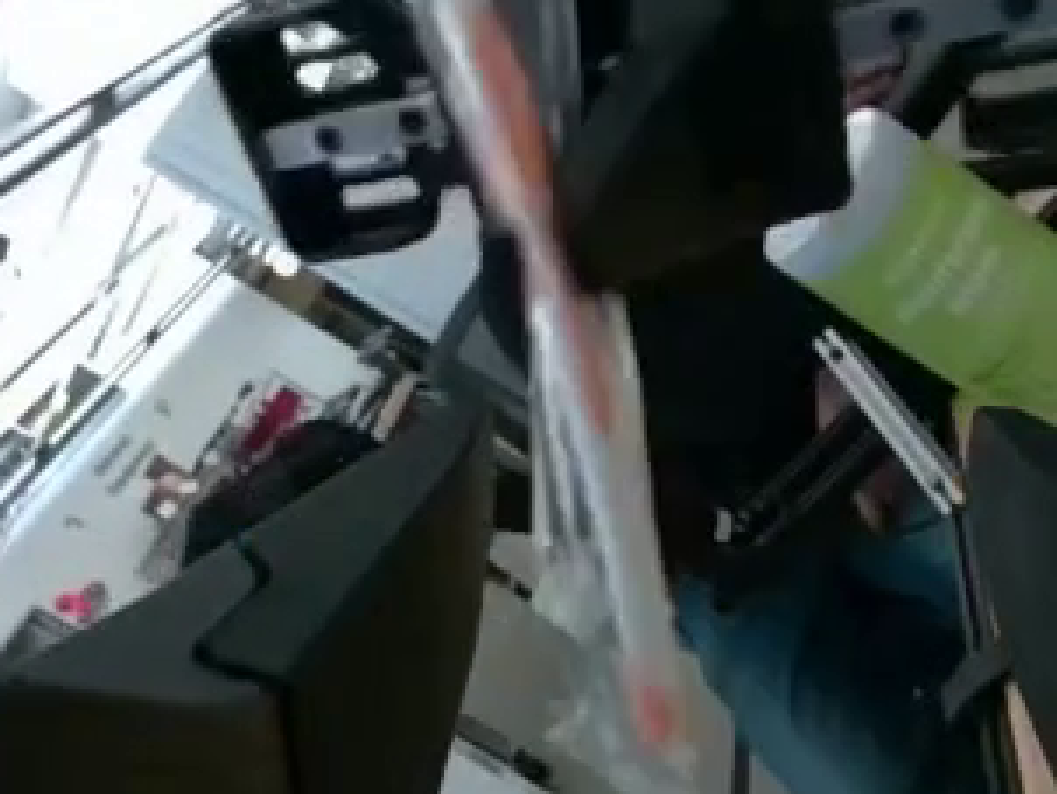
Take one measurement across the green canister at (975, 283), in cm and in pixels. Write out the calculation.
True size ≈ 10.2 cm
Edges: (920, 363), (1024, 214)
Size in pixels = sqrt((1024 - 920)^2 + (363 - 214)^2) = 182 px
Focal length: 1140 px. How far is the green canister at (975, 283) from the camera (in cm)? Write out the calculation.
Depth = focal length * true size / size in pixels = 1140 * 10.2 / 182 = 63.9 cm
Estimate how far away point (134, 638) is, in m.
0.06
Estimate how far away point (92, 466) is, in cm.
502.3
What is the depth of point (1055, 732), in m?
0.09
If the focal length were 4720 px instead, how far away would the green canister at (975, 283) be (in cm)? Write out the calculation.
Depth = focal length * true size / size in pixels = 4720 * 10.2 / 182 = 264.5 cm
